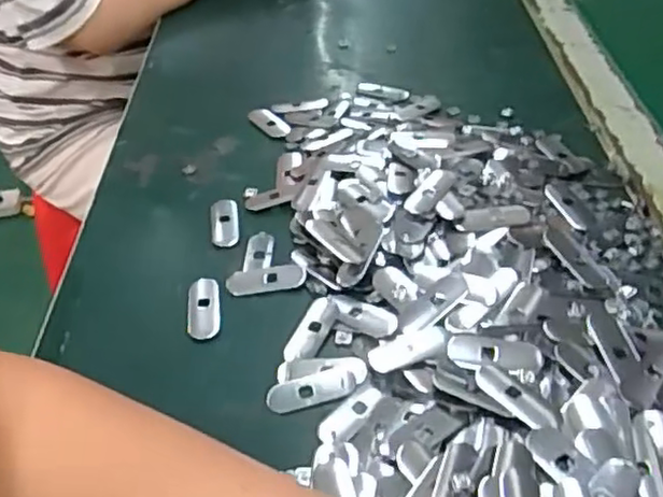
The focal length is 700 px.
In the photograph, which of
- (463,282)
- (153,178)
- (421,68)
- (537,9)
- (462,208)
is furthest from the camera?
(537,9)

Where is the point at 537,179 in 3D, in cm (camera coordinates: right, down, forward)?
(14.8, -5.0, 50.1)

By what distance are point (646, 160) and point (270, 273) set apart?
29.3cm

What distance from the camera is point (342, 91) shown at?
0.629 metres

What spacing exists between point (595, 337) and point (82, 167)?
2.432 ft

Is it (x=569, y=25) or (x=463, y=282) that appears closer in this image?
(x=463, y=282)

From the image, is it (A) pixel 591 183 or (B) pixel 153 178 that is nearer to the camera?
(A) pixel 591 183

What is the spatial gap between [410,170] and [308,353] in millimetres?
161

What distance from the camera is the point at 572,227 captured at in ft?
1.512

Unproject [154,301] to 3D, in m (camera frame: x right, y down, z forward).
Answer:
(-0.117, 0.035, 0.461)

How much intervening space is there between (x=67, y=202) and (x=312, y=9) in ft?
1.446

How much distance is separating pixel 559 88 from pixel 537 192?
169mm

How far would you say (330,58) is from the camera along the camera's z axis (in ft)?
2.223

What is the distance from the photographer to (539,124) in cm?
57.2

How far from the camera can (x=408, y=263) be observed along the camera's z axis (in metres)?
0.443

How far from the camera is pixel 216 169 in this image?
56.0 cm

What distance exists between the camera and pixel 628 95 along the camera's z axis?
0.601 metres

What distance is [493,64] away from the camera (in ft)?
2.136

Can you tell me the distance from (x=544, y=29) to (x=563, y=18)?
37 mm

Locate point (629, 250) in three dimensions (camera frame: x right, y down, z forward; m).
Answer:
(0.194, 0.001, 0.456)

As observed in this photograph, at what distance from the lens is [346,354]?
41.0 centimetres

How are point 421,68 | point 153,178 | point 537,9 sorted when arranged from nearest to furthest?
point 153,178, point 421,68, point 537,9

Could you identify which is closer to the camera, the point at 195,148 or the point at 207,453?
the point at 207,453
